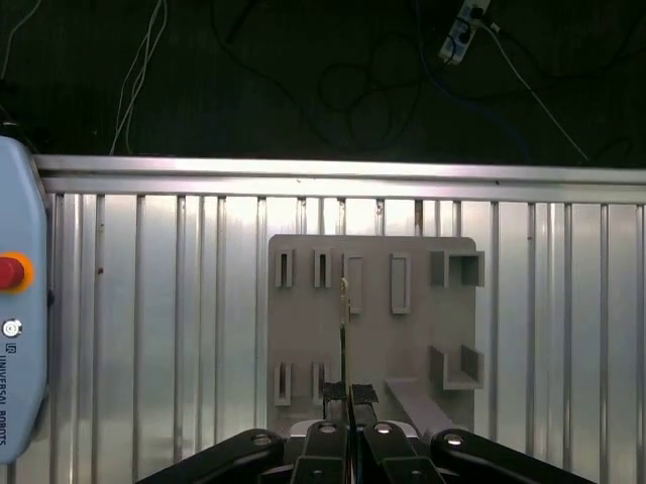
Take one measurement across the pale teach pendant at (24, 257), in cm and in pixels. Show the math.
Actual span ~ 27.6 cm
Edge pixels: (24, 147), (24, 451)
Apparent span = 451 - 147 = 304 px
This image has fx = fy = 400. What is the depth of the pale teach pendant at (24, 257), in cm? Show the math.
Distance = focal length * actual span / apparent span = 400 * 27.6 / 304 = 36.3 cm
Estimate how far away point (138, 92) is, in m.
1.215
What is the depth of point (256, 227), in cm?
40.2
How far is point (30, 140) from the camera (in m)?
1.193
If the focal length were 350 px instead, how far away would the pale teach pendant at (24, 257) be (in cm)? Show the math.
Distance = focal length * actual span / apparent span = 350 * 27.6 / 304 = 31.8 cm
